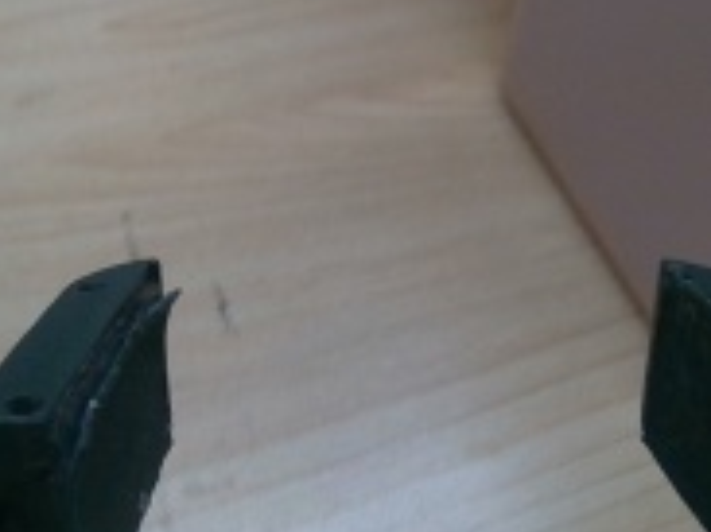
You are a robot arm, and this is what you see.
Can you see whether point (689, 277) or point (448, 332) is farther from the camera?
point (448, 332)

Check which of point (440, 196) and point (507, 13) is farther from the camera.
point (507, 13)

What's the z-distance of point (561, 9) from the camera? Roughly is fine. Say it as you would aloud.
two hundred thirty-four millimetres

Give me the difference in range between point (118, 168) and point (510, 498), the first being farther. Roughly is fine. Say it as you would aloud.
forty-five millimetres

